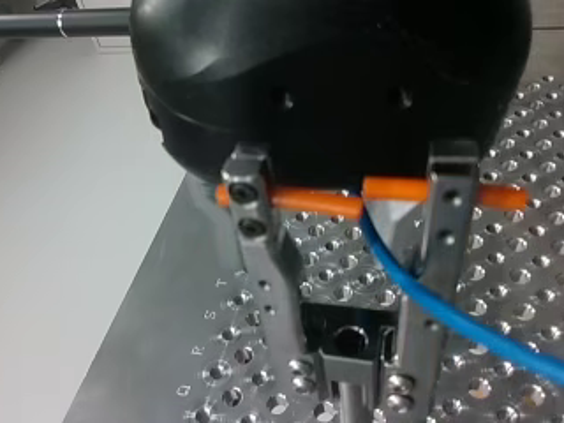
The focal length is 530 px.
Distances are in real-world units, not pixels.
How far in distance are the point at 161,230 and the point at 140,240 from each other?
1.060m

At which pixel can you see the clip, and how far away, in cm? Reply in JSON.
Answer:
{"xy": [344, 339], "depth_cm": 10.2}

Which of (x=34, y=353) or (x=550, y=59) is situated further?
(x=34, y=353)

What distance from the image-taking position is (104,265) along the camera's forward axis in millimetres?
1284

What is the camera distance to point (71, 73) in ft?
6.288

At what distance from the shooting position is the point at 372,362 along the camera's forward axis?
9.6 centimetres

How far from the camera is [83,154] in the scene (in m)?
1.587

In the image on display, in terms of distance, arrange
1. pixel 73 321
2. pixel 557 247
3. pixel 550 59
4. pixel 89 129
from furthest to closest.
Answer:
1. pixel 89 129
2. pixel 73 321
3. pixel 550 59
4. pixel 557 247

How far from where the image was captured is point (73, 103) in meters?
1.782

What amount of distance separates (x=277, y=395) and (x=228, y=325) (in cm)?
4.4

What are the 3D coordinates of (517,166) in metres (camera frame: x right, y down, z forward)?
(0.133, -0.025, 0.309)

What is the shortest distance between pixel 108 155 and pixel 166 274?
4.508 feet

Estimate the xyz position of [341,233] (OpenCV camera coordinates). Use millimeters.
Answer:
(31, 12, 284)

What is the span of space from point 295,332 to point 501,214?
0.725ft

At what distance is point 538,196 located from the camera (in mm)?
289

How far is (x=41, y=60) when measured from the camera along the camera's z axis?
2012mm

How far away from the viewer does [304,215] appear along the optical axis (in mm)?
299

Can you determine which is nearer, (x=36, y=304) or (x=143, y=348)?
(x=143, y=348)
